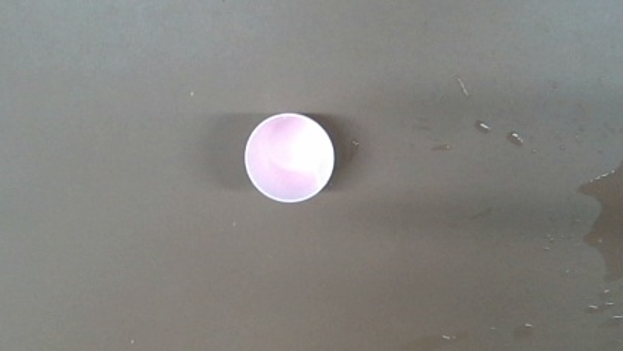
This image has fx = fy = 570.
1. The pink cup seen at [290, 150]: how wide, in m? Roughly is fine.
Roughly 0.08 m.
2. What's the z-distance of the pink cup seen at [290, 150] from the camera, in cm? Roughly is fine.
Roughly 56 cm.
